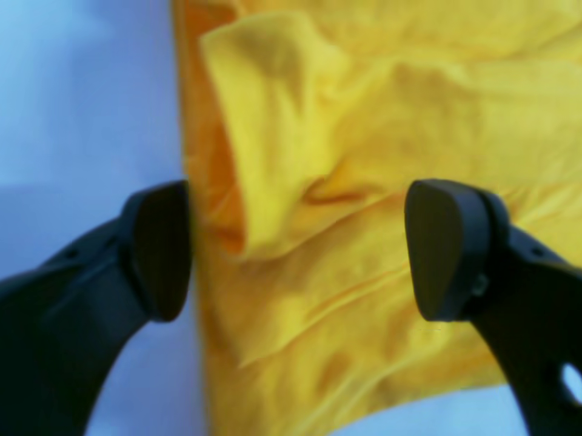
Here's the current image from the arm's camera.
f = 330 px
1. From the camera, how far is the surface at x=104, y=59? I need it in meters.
0.113 m
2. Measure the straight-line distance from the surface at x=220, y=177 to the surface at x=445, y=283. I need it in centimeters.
6.9 cm
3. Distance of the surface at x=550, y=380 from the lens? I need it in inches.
2.3 in
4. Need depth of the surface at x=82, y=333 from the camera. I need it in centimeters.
6.7 cm
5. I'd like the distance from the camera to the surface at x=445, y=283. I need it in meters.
0.074 m
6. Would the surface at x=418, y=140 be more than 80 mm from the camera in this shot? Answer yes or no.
Yes
